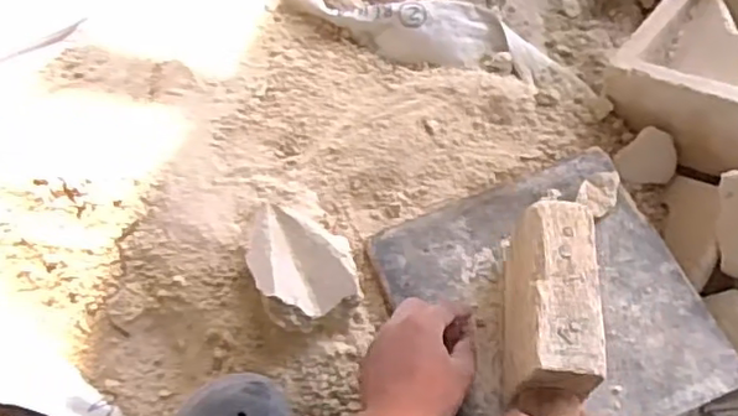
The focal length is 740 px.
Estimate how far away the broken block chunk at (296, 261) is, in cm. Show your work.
Edge pixels: (290, 208), (290, 330)
Actual span ≈ 10.5 cm
Span in the image = 330 − 208 = 122 px
Depth = focal length × actual span ÷ span in the image = 740 × 10.5 ÷ 122 = 63.7 cm
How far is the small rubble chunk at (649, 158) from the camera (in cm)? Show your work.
Edge pixels: (612, 157), (677, 157)
Actual span ≈ 6.3 cm
Span in the image = 677 − 612 = 65 px
Depth = focal length × actual span ÷ span in the image = 740 × 6.3 ÷ 65 = 71.7 cm
